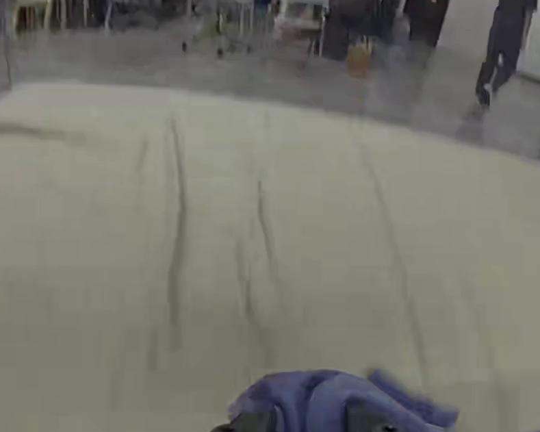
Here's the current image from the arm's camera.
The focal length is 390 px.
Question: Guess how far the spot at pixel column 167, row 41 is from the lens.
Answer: 3.66m

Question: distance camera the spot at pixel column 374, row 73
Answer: 3.74m

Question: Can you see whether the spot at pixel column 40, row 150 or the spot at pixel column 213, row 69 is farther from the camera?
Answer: the spot at pixel column 213, row 69

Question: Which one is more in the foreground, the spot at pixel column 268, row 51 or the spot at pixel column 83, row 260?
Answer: the spot at pixel column 83, row 260

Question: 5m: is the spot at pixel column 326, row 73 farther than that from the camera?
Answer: nope

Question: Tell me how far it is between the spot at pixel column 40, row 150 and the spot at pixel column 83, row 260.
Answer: 0.37m

